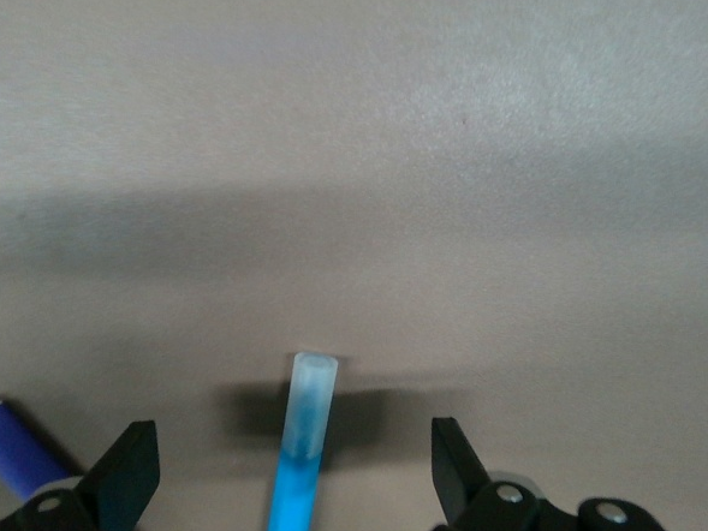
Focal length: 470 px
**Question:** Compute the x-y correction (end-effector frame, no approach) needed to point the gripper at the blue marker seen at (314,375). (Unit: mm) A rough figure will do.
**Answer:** Right: 7 millimeters, up: 18 millimeters

